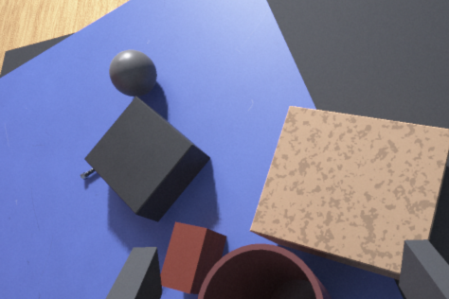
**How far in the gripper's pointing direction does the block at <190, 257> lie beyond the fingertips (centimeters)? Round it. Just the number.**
9

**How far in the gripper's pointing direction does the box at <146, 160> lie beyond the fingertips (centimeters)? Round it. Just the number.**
15

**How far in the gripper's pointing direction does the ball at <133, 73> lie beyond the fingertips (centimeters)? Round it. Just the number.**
20

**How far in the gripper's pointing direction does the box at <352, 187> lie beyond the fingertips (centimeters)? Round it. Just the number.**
6

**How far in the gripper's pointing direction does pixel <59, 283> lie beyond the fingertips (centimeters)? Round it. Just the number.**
15

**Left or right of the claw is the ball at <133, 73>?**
left

